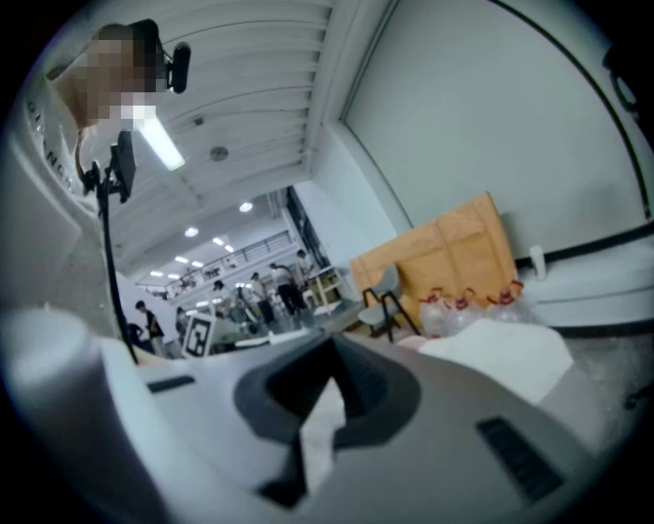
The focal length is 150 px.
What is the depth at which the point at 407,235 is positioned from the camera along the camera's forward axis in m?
1.161

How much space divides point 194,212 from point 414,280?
3007 mm

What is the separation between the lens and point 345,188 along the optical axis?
1749 mm

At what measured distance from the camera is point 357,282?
7.924 ft

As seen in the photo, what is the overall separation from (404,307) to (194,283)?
23.125 ft

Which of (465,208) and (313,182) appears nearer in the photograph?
(465,208)

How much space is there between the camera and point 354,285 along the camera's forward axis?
2.569 m

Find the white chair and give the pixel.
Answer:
(500, 359)

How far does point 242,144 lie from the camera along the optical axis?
4.898 ft

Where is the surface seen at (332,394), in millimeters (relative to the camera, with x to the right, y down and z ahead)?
(41, 1097, 1058)

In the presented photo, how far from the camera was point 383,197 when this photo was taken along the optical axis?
53.59 inches

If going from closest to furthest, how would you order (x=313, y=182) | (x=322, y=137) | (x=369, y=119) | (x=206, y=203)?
(x=369, y=119), (x=322, y=137), (x=206, y=203), (x=313, y=182)

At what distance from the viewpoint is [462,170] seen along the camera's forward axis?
0.719 metres

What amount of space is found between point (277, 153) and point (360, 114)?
4.318 feet

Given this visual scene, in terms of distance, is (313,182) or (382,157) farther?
(313,182)

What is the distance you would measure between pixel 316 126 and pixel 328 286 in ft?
7.722

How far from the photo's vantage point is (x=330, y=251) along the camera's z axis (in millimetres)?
3179

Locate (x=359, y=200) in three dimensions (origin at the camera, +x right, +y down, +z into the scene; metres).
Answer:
(0.358, -0.685, 1.621)
